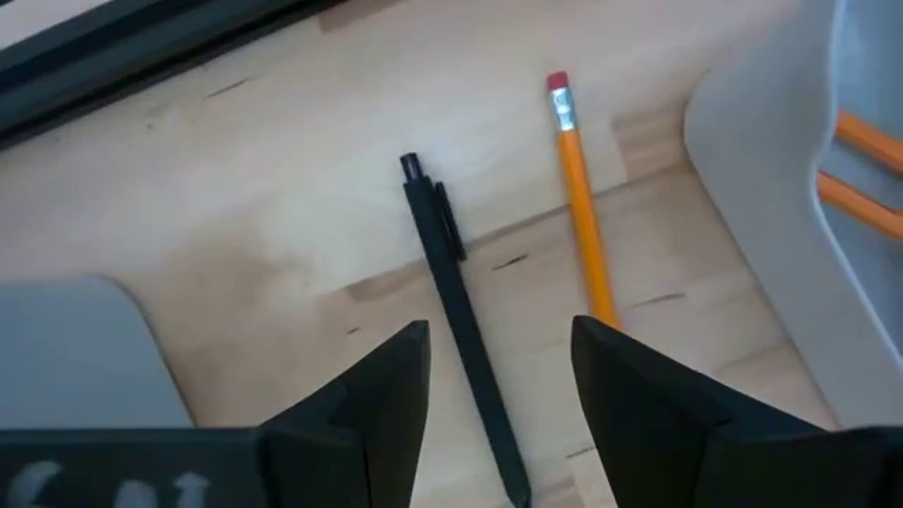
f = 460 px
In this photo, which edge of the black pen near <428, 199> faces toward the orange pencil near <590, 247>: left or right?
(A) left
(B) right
(B)
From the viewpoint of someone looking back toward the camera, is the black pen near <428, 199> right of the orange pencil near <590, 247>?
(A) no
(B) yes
(B)
